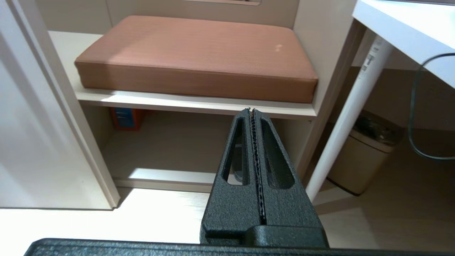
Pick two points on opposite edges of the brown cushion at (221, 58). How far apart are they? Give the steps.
Actual size ≈ 66.1 cm
Opposite edges: (86, 49), (311, 65)
Size in pixels = √((311 − 86)² + (65 − 49)²) = 226 px
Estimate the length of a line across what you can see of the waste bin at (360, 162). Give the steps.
Actual size ≈ 32.2 cm
Opposite edges: (346, 190), (384, 119)
Size in pixels = √((384 − 346)² + (190 − 119)²) = 81 px
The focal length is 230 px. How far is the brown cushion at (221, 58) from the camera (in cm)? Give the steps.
Distance = focal length × actual size ÷ size in pixels = 230 × 66.1 ÷ 226 = 67.3 cm
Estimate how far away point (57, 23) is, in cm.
97.0
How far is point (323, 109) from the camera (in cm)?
62.7
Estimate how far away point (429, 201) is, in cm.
95.0
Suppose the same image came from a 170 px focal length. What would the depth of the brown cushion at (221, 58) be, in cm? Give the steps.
Distance = focal length × actual size ÷ size in pixels = 170 × 66.1 ÷ 226 = 49.7 cm
